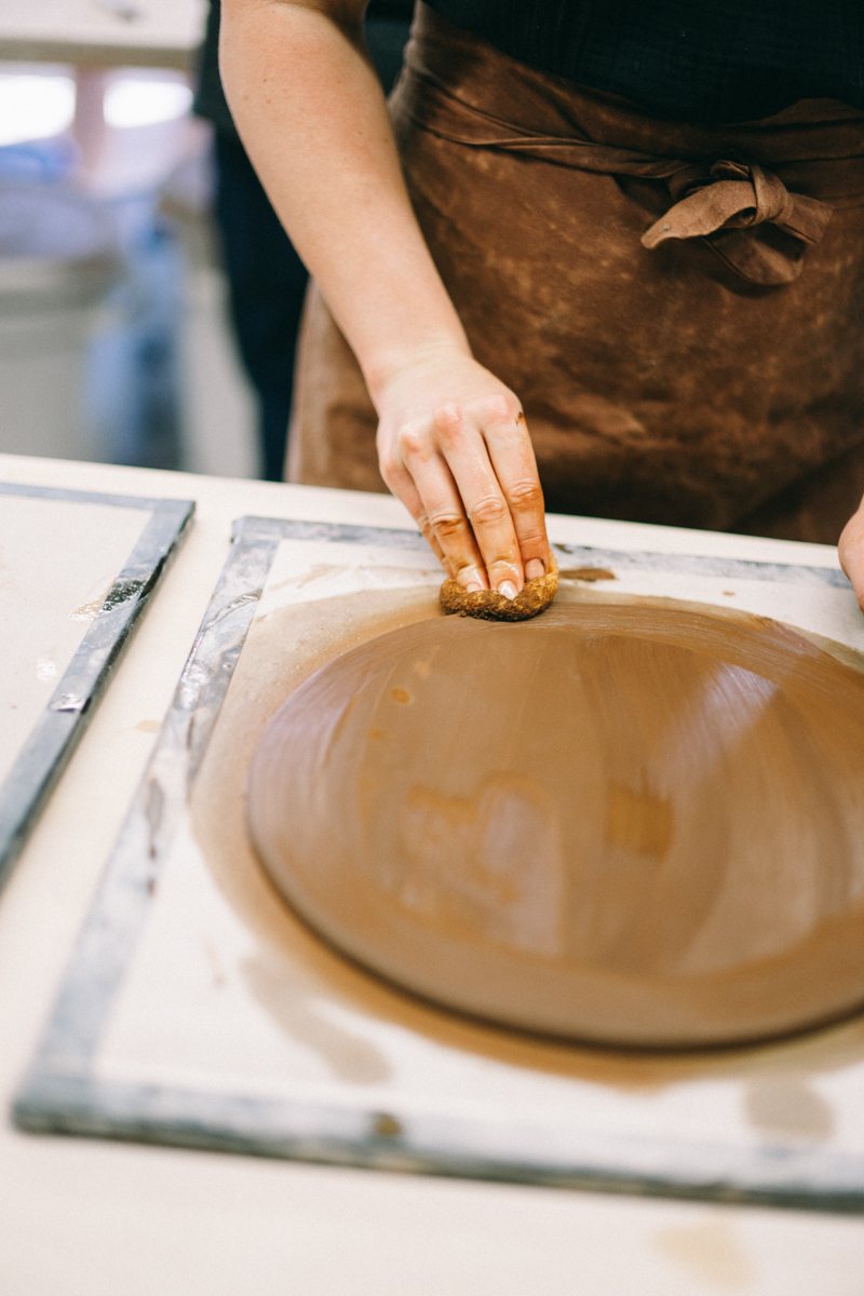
distance camera the apron tie strap at (694,186)
Give it in metres. Number only. -> 0.697
Where along the depth axis is the apron knot, counting from the camera? Give it in metres. Number only. -> 0.690
Using depth, how far is the apron tie strap at (694,186) from the apron knot at (742,219)? Give it in metres. Number only. -> 0.036
